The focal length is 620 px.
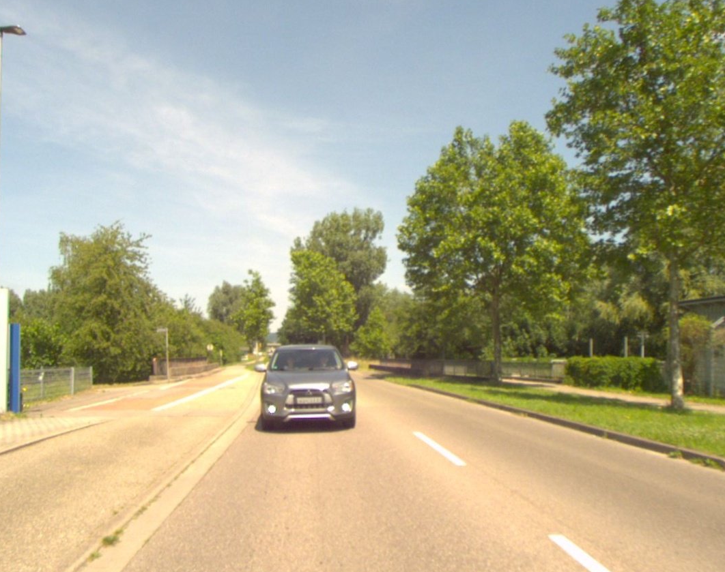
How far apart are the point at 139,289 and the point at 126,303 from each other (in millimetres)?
1836

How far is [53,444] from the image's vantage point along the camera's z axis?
960cm

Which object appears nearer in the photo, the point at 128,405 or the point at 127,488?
the point at 127,488

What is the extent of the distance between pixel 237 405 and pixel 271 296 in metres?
55.0

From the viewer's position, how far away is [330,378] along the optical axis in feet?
40.6

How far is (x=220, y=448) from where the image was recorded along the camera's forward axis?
1012 centimetres

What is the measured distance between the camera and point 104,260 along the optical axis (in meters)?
32.7

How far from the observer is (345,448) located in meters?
10.1

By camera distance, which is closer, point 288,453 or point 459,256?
point 288,453

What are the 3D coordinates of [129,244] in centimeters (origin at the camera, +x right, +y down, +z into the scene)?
(-1414, -241, 3646)

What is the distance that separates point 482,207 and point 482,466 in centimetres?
2313

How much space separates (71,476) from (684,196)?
63.0 feet

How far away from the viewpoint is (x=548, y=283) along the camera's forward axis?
27.7 metres

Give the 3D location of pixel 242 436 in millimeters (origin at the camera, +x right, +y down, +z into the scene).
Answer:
(-2373, 2898, 11497)

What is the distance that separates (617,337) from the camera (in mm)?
47868

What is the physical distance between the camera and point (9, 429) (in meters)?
11.7

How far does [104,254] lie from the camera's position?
3541cm

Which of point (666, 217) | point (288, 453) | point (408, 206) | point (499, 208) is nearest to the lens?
point (288, 453)

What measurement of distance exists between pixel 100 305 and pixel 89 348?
2.60 metres

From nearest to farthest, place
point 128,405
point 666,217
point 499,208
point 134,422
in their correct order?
point 134,422 → point 666,217 → point 128,405 → point 499,208

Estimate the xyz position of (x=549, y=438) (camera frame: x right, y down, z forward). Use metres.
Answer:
(3.59, 3.03, 12.29)

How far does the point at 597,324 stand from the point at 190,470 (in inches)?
1805

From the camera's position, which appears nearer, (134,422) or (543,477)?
(543,477)
